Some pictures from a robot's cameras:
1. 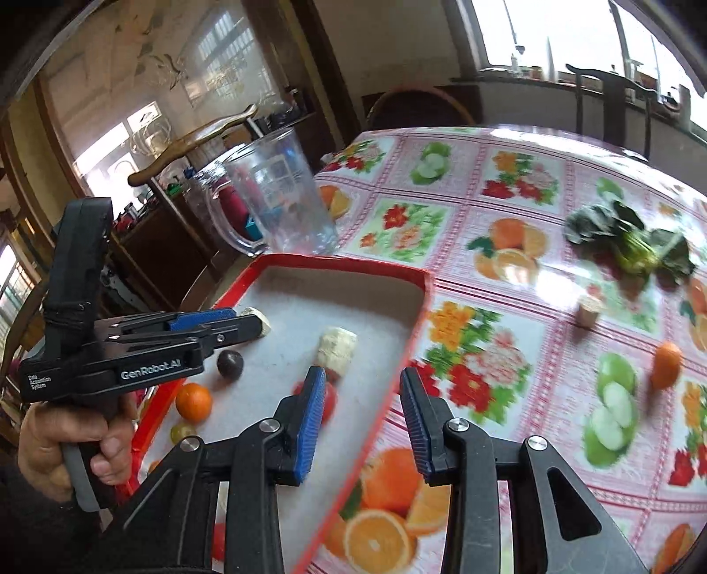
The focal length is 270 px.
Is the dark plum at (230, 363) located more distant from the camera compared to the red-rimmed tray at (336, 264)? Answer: Nope
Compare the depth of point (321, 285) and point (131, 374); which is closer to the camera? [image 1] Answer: Point (131, 374) is closest.
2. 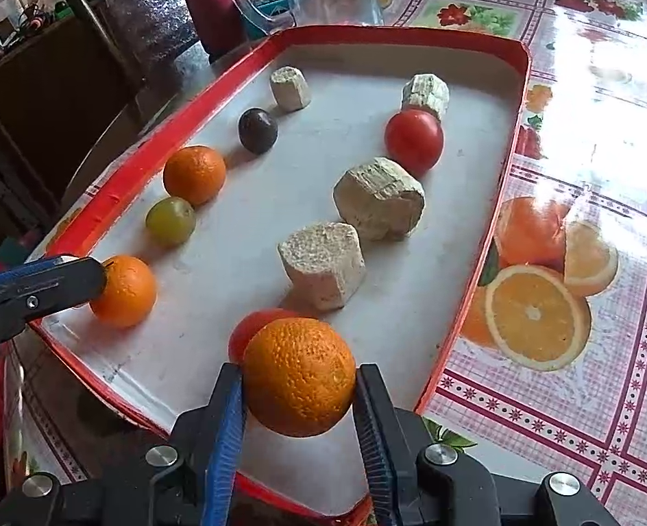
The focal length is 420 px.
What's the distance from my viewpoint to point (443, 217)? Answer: Point (443, 217) sits about 7.6 inches away.
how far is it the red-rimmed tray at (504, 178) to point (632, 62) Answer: Around 9.6 inches.
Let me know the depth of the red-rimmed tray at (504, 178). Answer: The red-rimmed tray at (504, 178) sits about 6.4 inches away.
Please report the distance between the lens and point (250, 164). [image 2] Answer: About 9.9 inches.
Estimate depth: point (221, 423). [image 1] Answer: I'd estimate 7.8 inches.
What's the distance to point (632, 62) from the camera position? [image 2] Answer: It's about 9.9 inches away.
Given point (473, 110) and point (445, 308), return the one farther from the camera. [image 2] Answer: Point (473, 110), I'd say.
